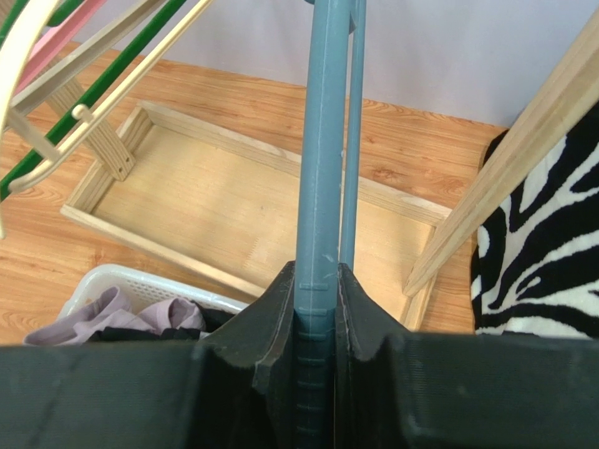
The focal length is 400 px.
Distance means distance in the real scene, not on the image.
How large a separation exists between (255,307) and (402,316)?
1.741ft

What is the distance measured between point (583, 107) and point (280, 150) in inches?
19.18

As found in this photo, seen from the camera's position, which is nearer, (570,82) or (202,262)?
(570,82)

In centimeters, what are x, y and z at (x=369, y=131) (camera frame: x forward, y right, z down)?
(72.5, 12.8, -16.9)

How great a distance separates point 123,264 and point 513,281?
578mm

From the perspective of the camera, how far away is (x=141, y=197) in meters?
0.688

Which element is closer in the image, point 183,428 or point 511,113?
point 183,428

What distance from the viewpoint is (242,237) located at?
0.653m

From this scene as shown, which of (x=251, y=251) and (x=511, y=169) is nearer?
(x=511, y=169)

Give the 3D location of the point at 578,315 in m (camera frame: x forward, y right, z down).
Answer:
(0.422, 0.304, 0.099)

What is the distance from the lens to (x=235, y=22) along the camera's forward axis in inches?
26.55

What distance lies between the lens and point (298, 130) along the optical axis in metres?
0.732

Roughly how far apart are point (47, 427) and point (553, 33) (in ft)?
2.218

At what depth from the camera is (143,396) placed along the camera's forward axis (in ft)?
0.105

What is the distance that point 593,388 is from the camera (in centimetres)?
3.0

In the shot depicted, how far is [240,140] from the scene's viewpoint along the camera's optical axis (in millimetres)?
673

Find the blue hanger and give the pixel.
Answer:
(324, 140)

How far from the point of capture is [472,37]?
1.873ft
